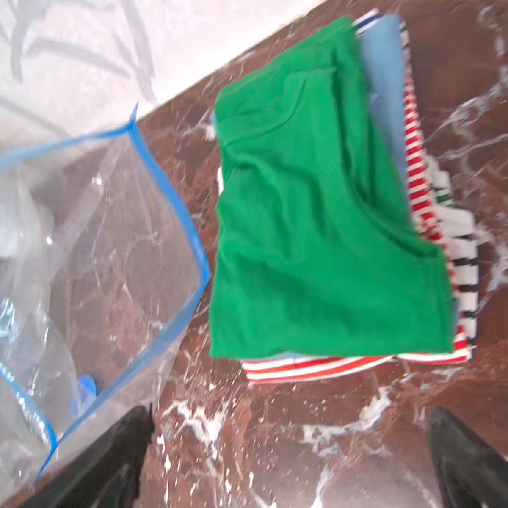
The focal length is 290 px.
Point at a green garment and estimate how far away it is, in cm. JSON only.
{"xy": [330, 281], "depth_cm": 21.7}
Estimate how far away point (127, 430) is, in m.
0.082
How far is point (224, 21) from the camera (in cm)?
40.7
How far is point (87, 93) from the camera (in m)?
0.481
